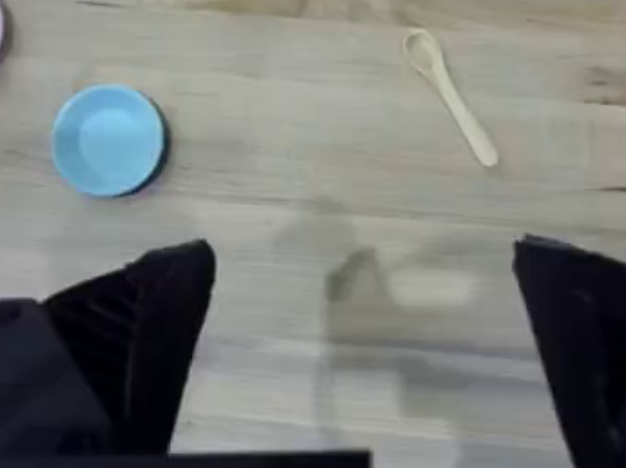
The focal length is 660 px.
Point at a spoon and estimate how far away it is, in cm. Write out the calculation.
Location: (421, 48)
Edges: (411, 29), (485, 166)
Size in pixels = √((485 - 411)² + (166 - 29)²) = 156 px
Real size ≈ 11.0 cm
Distance from the camera = focal length · real size / size in pixels = 660 · 11.0 / 156 = 46.5 cm
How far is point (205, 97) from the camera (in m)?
0.472
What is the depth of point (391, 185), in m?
0.462
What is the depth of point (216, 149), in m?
0.468
